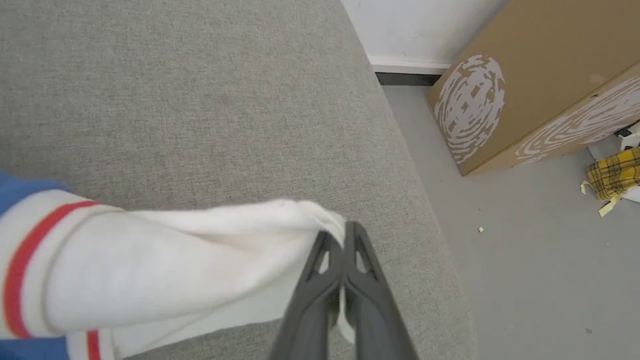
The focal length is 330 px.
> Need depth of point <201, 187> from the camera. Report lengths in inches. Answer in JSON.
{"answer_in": 7.1}
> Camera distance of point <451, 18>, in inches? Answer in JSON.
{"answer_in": 25.0}
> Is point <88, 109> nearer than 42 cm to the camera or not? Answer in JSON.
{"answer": true}
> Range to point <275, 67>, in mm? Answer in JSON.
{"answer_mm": 241}
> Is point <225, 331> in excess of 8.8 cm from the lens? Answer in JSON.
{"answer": true}
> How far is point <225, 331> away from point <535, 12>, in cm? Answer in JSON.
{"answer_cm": 62.6}
